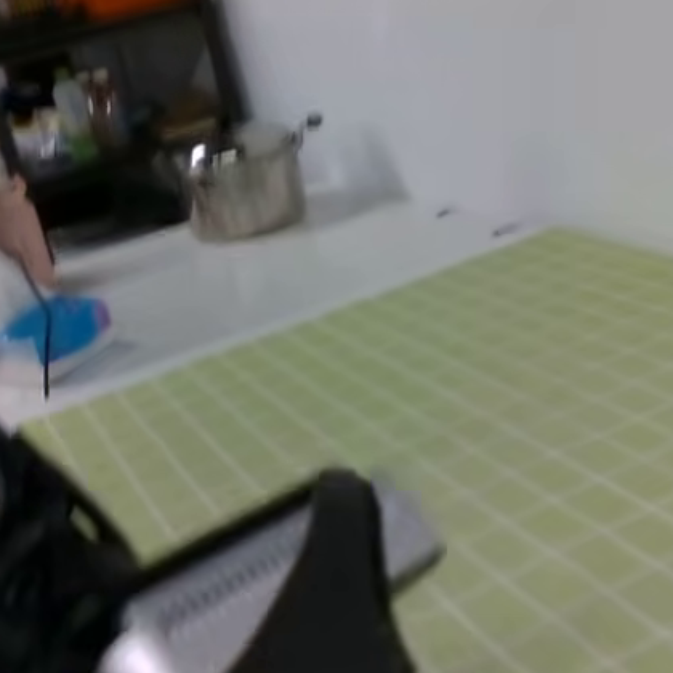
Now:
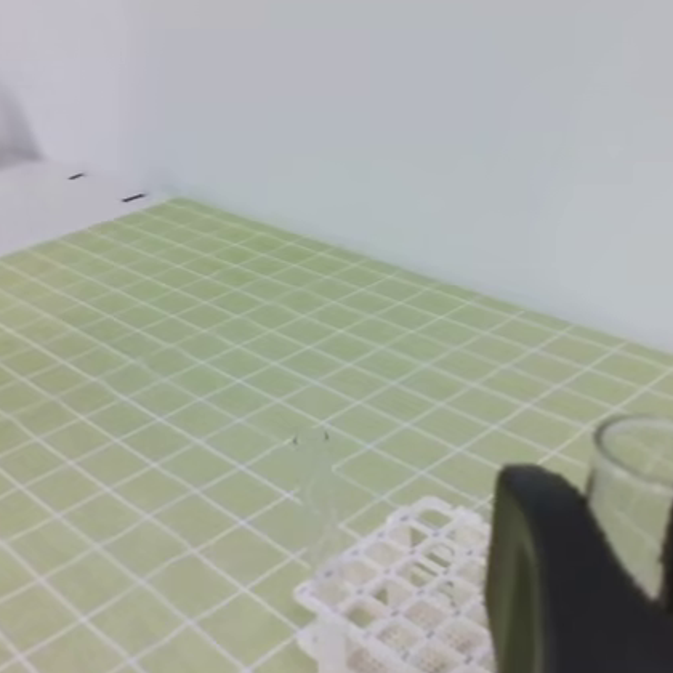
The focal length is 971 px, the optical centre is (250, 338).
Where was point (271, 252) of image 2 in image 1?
[662, 281]
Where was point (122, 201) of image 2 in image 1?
[493, 234]
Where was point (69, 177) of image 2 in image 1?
[437, 214]
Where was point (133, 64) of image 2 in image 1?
[505, 100]
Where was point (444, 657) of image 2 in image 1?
out of view
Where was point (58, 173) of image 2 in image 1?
[425, 211]
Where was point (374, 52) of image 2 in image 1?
out of view
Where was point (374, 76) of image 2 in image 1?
out of view
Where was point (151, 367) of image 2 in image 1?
[540, 402]
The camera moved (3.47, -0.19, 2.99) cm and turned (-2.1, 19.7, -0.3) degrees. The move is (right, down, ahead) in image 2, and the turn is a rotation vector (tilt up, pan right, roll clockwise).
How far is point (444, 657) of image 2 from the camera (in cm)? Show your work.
Same point in image 1: out of view, so can't triangulate
Estimated depth ≈ 43.6 cm
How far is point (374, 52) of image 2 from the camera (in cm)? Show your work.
Same point in image 1: out of view, so can't triangulate
Estimated depth ≈ 89.2 cm
